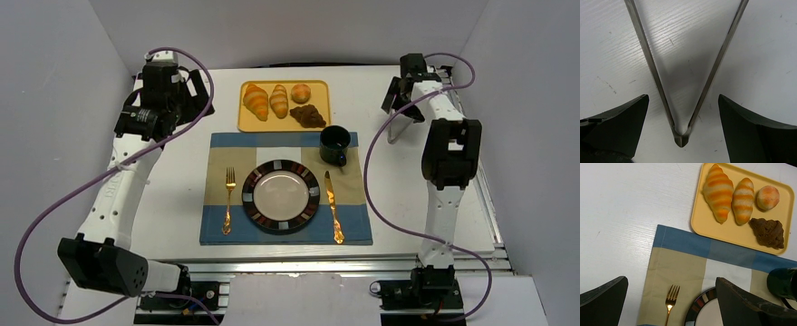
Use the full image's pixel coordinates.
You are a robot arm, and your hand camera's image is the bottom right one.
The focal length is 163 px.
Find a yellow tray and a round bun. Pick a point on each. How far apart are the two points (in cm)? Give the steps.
Yellow tray: at (701, 219), depth ≈ 44.5 cm
Round bun: at (767, 197), depth ≈ 45.0 cm
Offset in the image plane ≈ 19.7 cm
Depth offset = 45.0 - 44.5 = 0.5 cm
Distance = sqrt(offset in the image plane^2 + depth offset^2) = sqrt(19.7^2 + 0.5^2) = 19.7 cm
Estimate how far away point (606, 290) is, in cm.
10.9
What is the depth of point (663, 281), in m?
0.42
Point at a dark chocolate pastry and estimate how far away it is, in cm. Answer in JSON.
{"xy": [767, 232], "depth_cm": 44.4}
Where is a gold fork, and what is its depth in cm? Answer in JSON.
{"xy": [666, 320], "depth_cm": 41.4}
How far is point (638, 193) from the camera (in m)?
0.42
